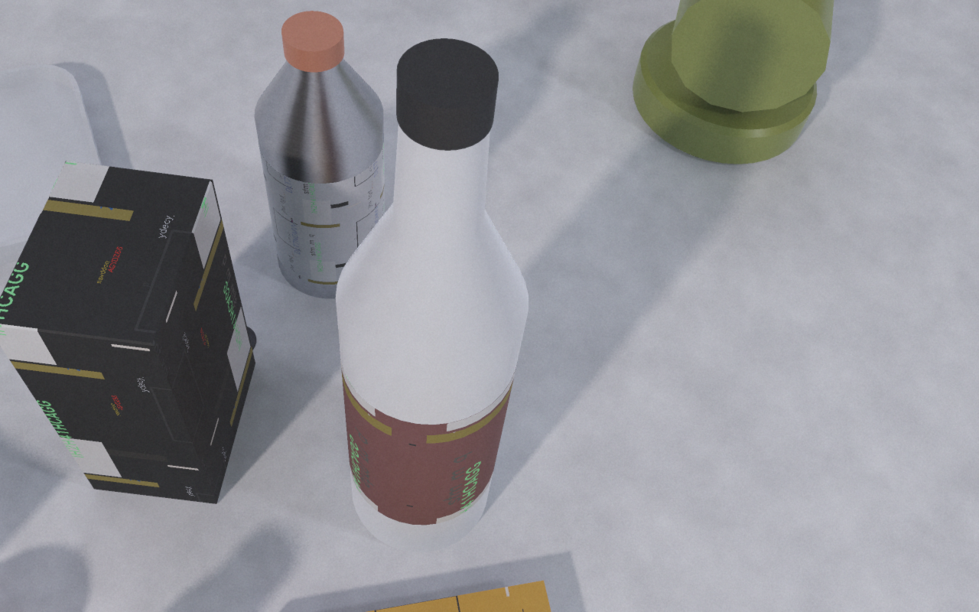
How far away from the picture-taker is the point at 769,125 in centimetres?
65.9

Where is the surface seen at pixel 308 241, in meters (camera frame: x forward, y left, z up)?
(0.538, 0.105, 0.037)

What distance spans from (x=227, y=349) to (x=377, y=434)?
0.425 feet

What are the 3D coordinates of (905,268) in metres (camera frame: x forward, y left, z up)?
(0.641, -0.287, 0.026)

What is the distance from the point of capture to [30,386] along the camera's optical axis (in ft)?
1.342

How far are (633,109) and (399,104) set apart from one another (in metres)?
0.461

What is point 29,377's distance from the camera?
0.402 meters

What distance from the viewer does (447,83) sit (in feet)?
0.886

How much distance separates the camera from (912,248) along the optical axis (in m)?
0.652

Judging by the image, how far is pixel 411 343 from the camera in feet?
1.108

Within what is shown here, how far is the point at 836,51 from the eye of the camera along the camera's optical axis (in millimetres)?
766

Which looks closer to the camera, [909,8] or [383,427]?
[383,427]

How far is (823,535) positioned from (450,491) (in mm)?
228

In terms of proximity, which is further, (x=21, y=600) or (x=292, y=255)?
(x=292, y=255)

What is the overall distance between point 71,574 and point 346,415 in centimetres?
18.2

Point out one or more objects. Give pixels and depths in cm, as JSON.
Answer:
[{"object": "bottle", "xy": [320, 154], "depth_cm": 48.1}]

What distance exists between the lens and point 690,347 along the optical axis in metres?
0.589

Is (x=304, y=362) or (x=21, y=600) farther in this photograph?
(x=304, y=362)
